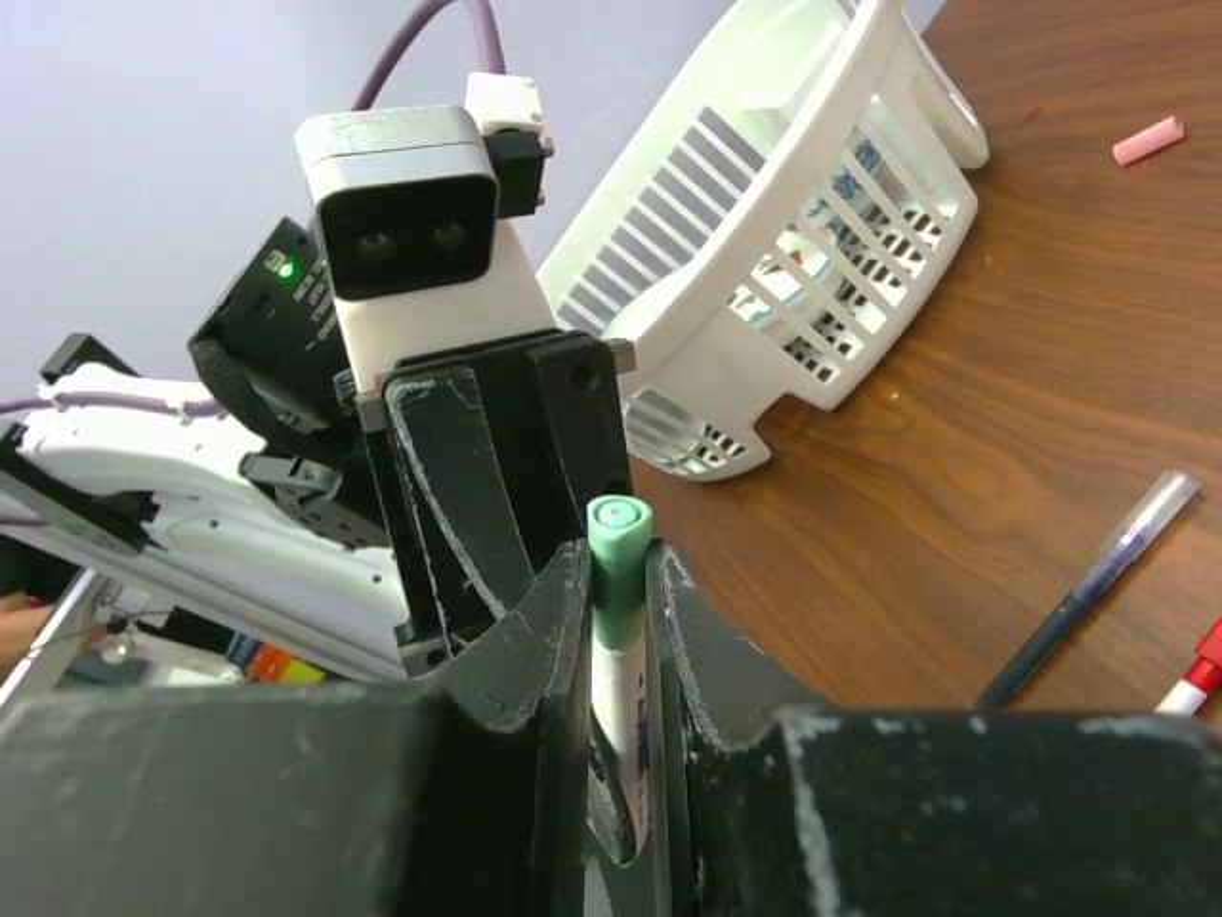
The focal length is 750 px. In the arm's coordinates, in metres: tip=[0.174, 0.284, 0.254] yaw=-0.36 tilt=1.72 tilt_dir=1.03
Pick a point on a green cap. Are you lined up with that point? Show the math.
Green cap: at (615, 533)
Where the gripper would land if lowered straight down: (1184, 907)
Offset right in the picture ≈ 0.010 m (measured parallel to the ground, though from here the point appears left of the landing spot)
Offset up in the picture ≈ -0.007 m (measured parallel to the ground, though from here the point appears above the landing spot)
Picture right, in the arm's axes = (cos(yaw), sin(yaw)) = (cos(-0.36), sin(-0.36)) = (0.936, -0.352)
Picture up, in the arm's axes = (-sin(yaw), cos(yaw)) = (0.352, 0.936)
Move = offset right × picture right + offset up × picture up = 0.010 × (0.936, -0.352) + (-0.007) × (0.352, 0.936) = (0.007, -0.010) m
Target = tip + move = (0.174, 0.284) + (0.007, -0.010) = (0.181, 0.274) m
Length of the move = √(0.007² + (-0.010)²) = 0.012 m
Lined up (within 0.02 m)? 0.012 < 0.02, so yes
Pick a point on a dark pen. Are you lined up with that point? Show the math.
Dark pen: at (1089, 595)
Where the gripper would land if lowered straight down: (1184, 907)
Offset right in the picture ≈ 0.031 m (measured parallel to the ground, though from here the point appears left of the landing spot)
Offset up in the picture ≈ 0.108 m
Picture right, in the arm's axes = (cos(yaw), sin(yaw)) = (cos(-0.36), sin(-0.36)) = (0.936, -0.352)
Picture up, in the arm's axes = (-sin(yaw), cos(yaw)) = (0.352, 0.936)
Move = offset right × picture right + offset up × picture up = 0.031 × (0.936, -0.352) + 0.108 × (0.352, 0.936) = (0.067, 0.090) m
Target = tip + move = (0.174, 0.284) + (0.067, 0.090) = (0.241, 0.374) m
Length of the move = √(0.067² + 0.090²) = 0.112 m
Lined up (within 0.02 m)? 0.112 ≥ 0.02, so no
